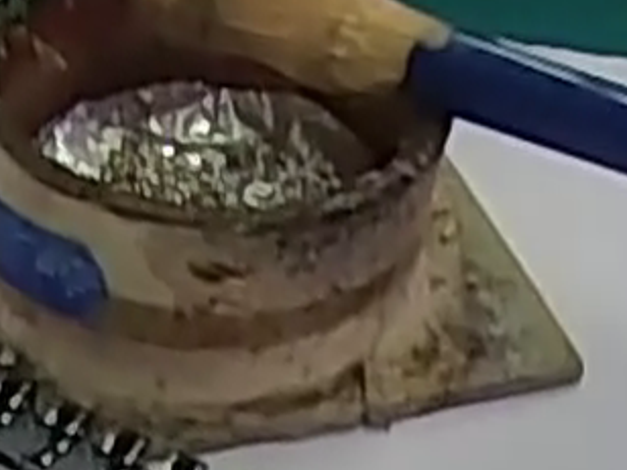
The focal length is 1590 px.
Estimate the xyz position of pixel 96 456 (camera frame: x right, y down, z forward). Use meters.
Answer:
(-0.035, 0.036, 0.253)

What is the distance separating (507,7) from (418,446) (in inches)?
7.96

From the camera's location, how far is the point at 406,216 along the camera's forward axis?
0.263m

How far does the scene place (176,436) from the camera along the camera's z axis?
269mm

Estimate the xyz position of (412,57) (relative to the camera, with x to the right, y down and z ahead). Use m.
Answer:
(0.016, -0.029, 0.265)

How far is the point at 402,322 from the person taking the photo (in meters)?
0.284

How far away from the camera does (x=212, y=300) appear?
253 mm

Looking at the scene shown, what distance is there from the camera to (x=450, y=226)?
0.315m

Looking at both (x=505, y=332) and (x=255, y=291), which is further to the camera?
(x=505, y=332)

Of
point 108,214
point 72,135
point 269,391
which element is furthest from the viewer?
point 72,135

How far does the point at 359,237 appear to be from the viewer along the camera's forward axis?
0.256 m

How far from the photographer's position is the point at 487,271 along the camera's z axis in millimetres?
308

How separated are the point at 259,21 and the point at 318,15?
11mm

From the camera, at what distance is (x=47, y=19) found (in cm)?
29.0

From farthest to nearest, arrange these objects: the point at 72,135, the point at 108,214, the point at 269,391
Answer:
the point at 72,135 > the point at 269,391 > the point at 108,214

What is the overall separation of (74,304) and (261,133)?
0.075 metres

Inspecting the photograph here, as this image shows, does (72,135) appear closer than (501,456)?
No

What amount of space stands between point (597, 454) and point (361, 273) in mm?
56

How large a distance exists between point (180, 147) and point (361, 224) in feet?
0.236

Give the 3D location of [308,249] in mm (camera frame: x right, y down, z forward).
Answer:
(-1, 2, 250)

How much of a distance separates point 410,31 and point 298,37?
0.018m

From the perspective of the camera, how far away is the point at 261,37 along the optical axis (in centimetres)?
27.2

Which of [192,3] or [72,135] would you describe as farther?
[72,135]
